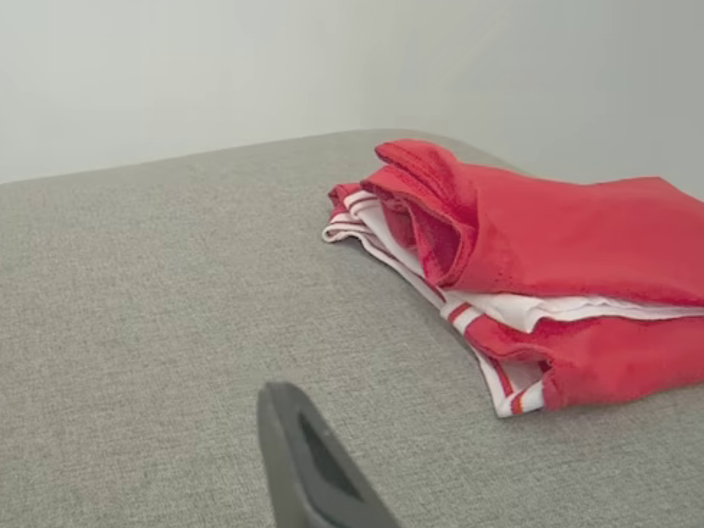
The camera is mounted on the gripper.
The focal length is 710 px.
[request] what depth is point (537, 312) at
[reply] around 11.2 in
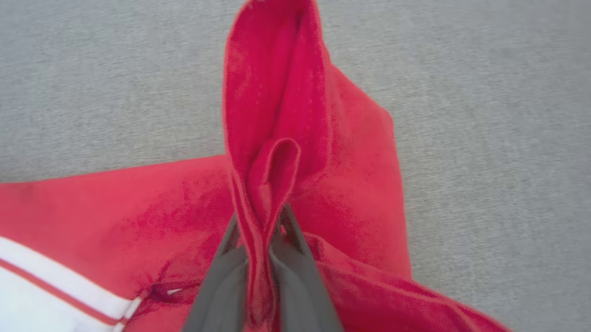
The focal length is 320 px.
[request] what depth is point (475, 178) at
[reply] around 7.6 in
